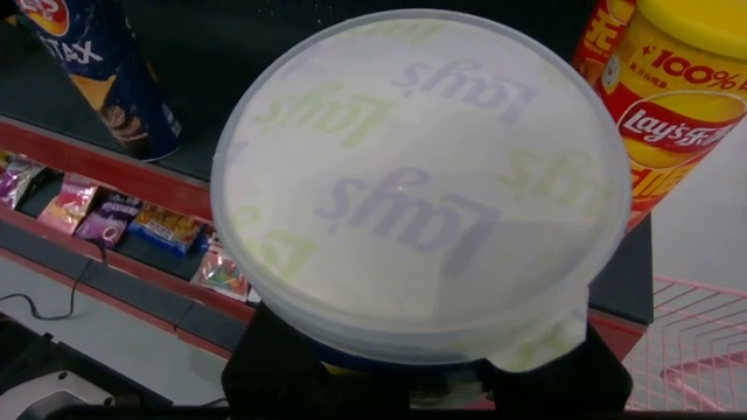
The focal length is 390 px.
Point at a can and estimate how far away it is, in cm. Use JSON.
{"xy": [82, 27], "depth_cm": 27.7}
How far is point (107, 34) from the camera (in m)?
0.293
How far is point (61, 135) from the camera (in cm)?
43.5
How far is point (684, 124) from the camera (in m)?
0.172
